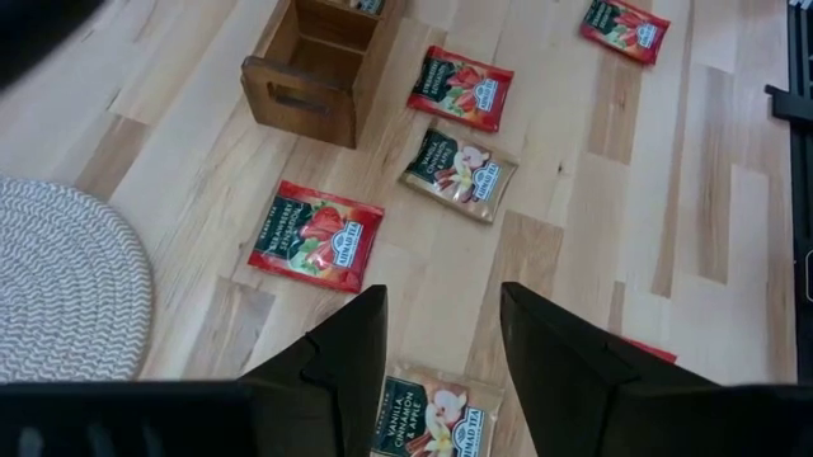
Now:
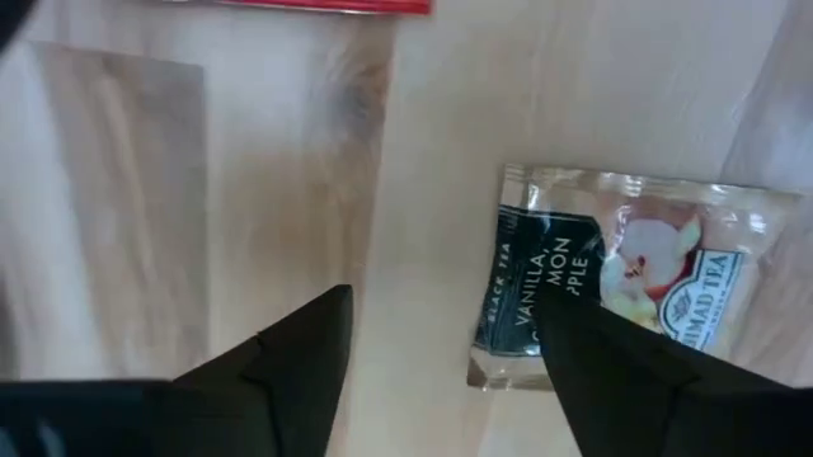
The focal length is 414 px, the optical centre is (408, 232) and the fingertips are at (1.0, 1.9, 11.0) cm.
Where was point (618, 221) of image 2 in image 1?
[433, 389]
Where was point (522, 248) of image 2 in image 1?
[392, 394]
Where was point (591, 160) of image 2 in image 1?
[422, 361]
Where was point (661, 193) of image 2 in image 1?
[450, 378]
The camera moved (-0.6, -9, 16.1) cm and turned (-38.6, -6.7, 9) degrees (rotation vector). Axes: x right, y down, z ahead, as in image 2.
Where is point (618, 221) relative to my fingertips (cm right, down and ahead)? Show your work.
In image 1: (433, 389)
Lens distortion: small
Corrected for the turn = (433, 389) rotated by (38.6, 6.7, -9) degrees = (485, 90)
Parallax in x = 485 - 618 = -133 px
Pixels from centre = 485 - 408 = 77 px
Depth = (focal length * move right - pixels from centre * move ahead) / parallax = (414 * (-0.6) - 77 * 16.1) / (-133) = (-248.4 - 1239.7) / (-133) = -1488.1 / (-133) = 11.2 cm
Right of the camera = (x - centre x) * depth / focal length = (618 - 408) * 11.2 / 414 = 5.7 cm
Down from the camera = (y - centre y) * depth / focal length = (221 - 232) * 11.2 / 414 = -0.3 cm
Offset = (right, down, depth) - fingertips = (5.7, -0.3, 11.2) - (1.0, 1.9, 11.0) = (4.7, -2.2, 0.2) cm
Would closing now pinch that exact spot? no
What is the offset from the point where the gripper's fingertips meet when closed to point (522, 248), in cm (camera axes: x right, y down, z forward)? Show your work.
In image 1: (392, 394)
Lens distortion: small
Corrected for the turn = (392, 394) rotated by (38.6, 6.7, -9) degrees = (445, 101)
Parallax in y = 101 - 248 = -147 px
Pixels from centre = 101 - 232 = -131 px
Depth = (focal length * move down - pixels from centre * move ahead) / parallax = (414 * (-9) - (-131) * 16.1) / (-147) = (-3726 - (-2109.1)) / (-147) = -1616.9 / (-147) = 11.0 cm
Right of the camera = (x - centre x) * depth / focal length = (522 - 408) * 11.0 / 414 = 3.0 cm
Down from the camera = (y - centre y) * depth / focal length = (248 - 232) * 11.0 / 414 = 0.4 cm
Offset = (right, down, depth) - fingertips = (3.0, 0.4, 11.0) - (1.0, 1.9, 11.0) = (2.0, -1.5, 0.0) cm
Would closing now pinch that exact spot? maybe
